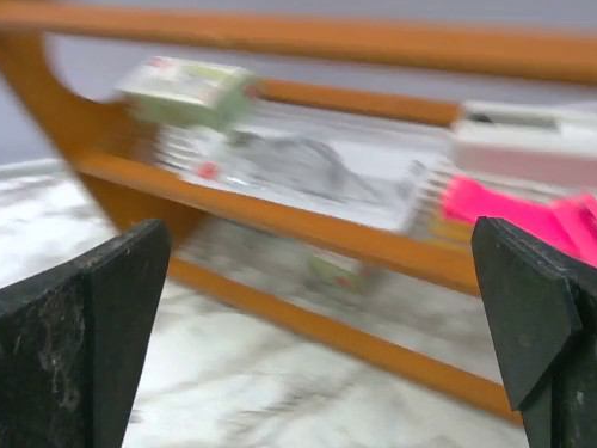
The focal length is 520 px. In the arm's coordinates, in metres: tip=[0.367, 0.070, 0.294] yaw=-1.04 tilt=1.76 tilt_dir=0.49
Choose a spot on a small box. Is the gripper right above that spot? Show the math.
Small box: pixel (184, 92)
Going straight down, the gripper lands: below the picture
Gap right in the picture ≈ -0.139 m
Gap up in the picture ≈ 0.252 m
Picture right, in the arm's axes = (cos(yaw), sin(yaw)) = (cos(-1.04), sin(-1.04)) = (0.506, -0.862)
Picture up, in the arm's axes = (-sin(yaw), cos(yaw)) = (0.862, 0.506)
Move = gap right · picture right + gap up · picture up = -0.139 · (0.506, -0.862) + 0.252 · (0.862, 0.506) = (0.147, 0.247) m
Target = tip + move = (0.367, 0.070) + (0.147, 0.247) = (0.514, 0.317) m
Distance to move = √(0.147² + 0.247²) = 0.287 m
Lined up (within 0.02 m)? 0.287 ≥ 0.02, so no
